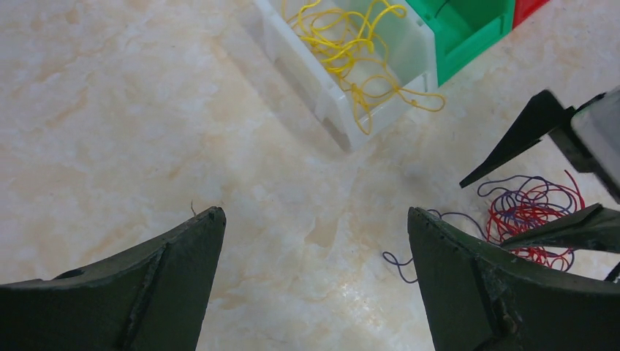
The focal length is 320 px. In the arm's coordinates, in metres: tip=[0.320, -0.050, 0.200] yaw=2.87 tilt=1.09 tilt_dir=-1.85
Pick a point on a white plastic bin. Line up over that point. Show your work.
White plastic bin: pixel (407, 36)
Spot straight below the gripper: (312, 233)
Error right in the picture: about 0.096 m
Error up in the picture: about 0.192 m
Picture right, in the arm's axes = (cos(yaw), sin(yaw)) = (cos(2.87), sin(2.87)) = (-0.963, 0.268)
Picture up, in the arm's axes = (-sin(yaw), cos(yaw)) = (-0.268, -0.963)
Move = error right * picture right + error up * picture up = 0.096 * (-0.963, 0.268) + 0.192 * (-0.268, -0.963) = (-0.144, -0.159) m
Target = tip + move = (0.320, -0.050) + (-0.144, -0.159) = (0.176, -0.209) m
Distance to move = sqrt((-0.144)^2 + (-0.159)^2) = 0.215 m
Already lined up (within 0.02 m)? 0.215 >= 0.02, so no
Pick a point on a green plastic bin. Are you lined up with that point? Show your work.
Green plastic bin: pixel (470, 23)
Spot straight below the gripper: (312, 233)
Error right in the picture: about 0.197 m
Error up in the picture: about 0.255 m
Picture right, in the arm's axes = (cos(yaw), sin(yaw)) = (cos(2.87), sin(2.87)) = (-0.963, 0.268)
Picture up, in the arm's axes = (-sin(yaw), cos(yaw)) = (-0.268, -0.963)
Move = error right * picture right + error up * picture up = 0.197 * (-0.963, 0.268) + 0.255 * (-0.268, -0.963) = (-0.258, -0.193) m
Target = tip + move = (0.320, -0.050) + (-0.258, -0.193) = (0.062, -0.243) m
Distance to move = sqrt((-0.258)^2 + (-0.193)^2) = 0.322 m
Lined up (within 0.02 m)? 0.322 >= 0.02, so no
